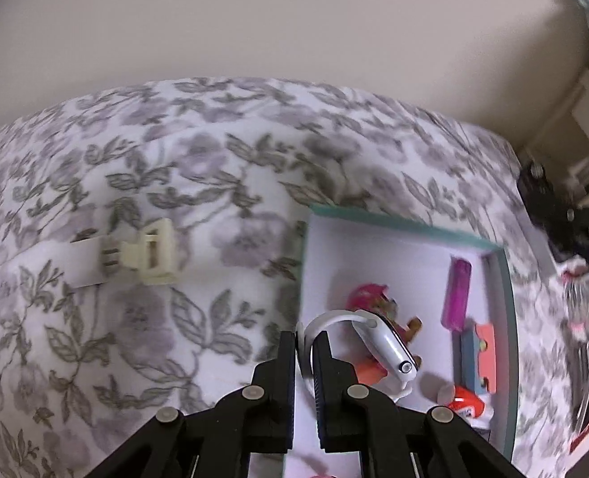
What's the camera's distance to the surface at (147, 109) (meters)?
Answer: about 0.33 metres
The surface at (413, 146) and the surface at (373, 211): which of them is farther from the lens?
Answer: the surface at (413, 146)
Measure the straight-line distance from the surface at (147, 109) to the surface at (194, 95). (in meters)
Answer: about 0.07 metres
